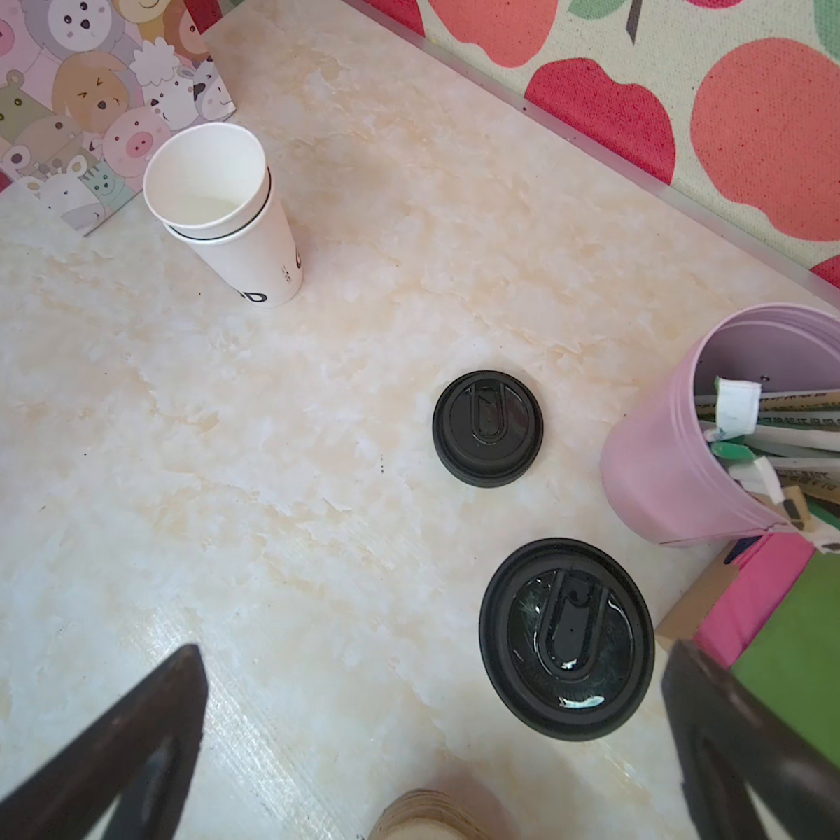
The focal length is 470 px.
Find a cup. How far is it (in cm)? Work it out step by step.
Position in the image: (209, 190)
Endpoints: (174, 237), (279, 201)
Span in pixels = sqrt((279 - 174)^2 + (237 - 201)^2) = 111 px
Real span: about 7.7 cm
Depth = focal length * real span / span in pixels = 470 * 7.7 / 111 = 32.6 cm
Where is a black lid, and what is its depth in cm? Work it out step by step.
Position in the image: (563, 625)
Endpoints: (479, 639), (650, 639)
Span in pixels = 650 - 479 = 171 px
Real span: about 8.5 cm
Depth = focal length * real span / span in pixels = 470 * 8.5 / 171 = 23.4 cm
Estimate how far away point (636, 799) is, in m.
0.31
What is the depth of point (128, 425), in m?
0.41
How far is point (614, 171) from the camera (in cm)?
46.8
